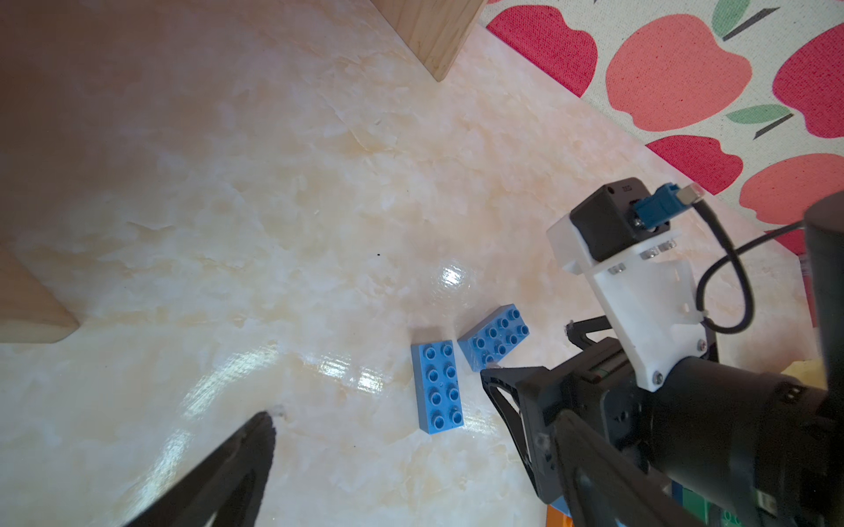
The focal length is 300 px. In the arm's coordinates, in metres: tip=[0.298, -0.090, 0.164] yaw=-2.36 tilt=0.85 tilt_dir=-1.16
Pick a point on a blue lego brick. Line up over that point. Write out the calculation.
Blue lego brick: pixel (438, 405)
Spot straight below the gripper: (343, 385)
Gap right in the picture ≈ 0.070 m
Gap up in the picture ≈ -0.015 m
Picture right, in the arm's axes = (cos(yaw), sin(yaw)) = (cos(-2.36), sin(-2.36)) = (-0.710, -0.704)
Picture up, in the arm's axes = (-sin(yaw), cos(yaw)) = (0.704, -0.710)
Move = gap right × picture right + gap up × picture up = 0.070 × (-0.710, -0.704) + (-0.015) × (0.704, -0.710) = (-0.060, -0.039) m
New position = tip + move = (0.298, -0.090) + (-0.060, -0.039) = (0.238, -0.129) m
Length of the move = √((-0.060)² + (-0.039)²) = 0.072 m
Lined up already (within 0.02 m)? 0.072 ≥ 0.02, so no
